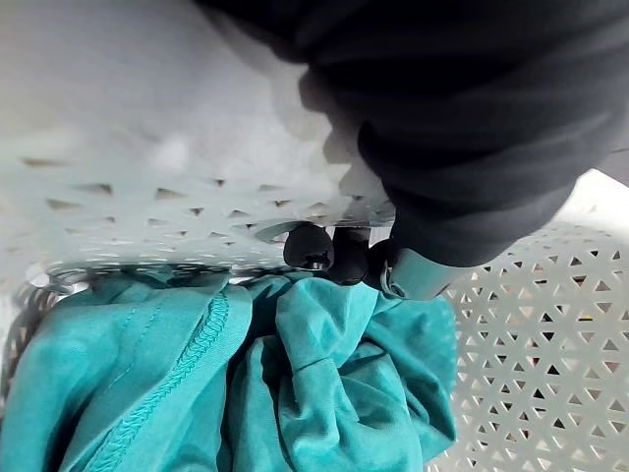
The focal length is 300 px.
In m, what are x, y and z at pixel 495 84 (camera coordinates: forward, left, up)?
(0.041, -0.024, 0.022)

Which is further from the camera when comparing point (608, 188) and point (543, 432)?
point (543, 432)

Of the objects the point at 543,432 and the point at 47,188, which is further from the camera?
the point at 543,432

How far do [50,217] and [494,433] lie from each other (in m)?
0.27

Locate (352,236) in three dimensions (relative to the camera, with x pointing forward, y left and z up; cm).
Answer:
(11.4, -1.2, 0.4)

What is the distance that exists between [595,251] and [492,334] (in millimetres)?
82

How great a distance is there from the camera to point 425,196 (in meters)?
0.06

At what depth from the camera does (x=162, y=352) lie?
0.363 feet

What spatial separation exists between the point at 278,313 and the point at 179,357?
0.05 m

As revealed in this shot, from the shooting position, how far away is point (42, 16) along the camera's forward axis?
3.4 cm

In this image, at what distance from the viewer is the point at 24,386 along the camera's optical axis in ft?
0.32

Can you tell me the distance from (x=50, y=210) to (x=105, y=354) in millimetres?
64

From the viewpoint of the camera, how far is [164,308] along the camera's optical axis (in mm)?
118

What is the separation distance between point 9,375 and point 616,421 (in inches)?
11.70

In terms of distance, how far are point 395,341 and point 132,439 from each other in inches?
5.39

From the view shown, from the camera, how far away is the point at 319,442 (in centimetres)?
12.4

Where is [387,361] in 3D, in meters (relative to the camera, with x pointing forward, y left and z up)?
(0.174, -0.038, -0.068)

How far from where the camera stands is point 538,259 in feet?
0.64

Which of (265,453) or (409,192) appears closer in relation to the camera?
(409,192)

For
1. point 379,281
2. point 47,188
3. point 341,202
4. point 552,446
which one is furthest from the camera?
point 552,446

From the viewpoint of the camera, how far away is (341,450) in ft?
0.43

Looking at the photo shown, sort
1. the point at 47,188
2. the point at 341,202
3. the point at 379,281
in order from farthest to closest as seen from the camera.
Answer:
the point at 379,281
the point at 341,202
the point at 47,188

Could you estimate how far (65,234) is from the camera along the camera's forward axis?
0.08m
